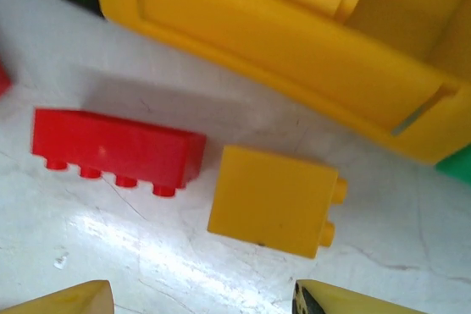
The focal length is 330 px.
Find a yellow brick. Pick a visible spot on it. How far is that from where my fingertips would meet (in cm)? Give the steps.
Where the fingertips would meet: pixel (202, 298), depth ≈ 9.3 cm
Yellow brick: pixel (273, 201), depth ≈ 11.3 cm
Ahead = object depth - fingertip depth = 11.3 - 9.3 = 2.0 cm
Right of the fingertips ≈ 2.4 cm
Down from the fingertips ≈ -2.5 cm
Straight-line distance = √(ahead² + right² + down²) = √(2.0² + 2.4² + (-2.5)²) = 4.0 cm
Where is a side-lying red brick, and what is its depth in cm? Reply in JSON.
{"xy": [119, 149], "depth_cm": 12.3}
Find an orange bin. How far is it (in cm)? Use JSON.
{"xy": [294, 45], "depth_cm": 9.5}
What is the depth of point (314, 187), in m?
0.109
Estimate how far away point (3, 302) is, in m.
0.185
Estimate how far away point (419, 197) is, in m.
0.131
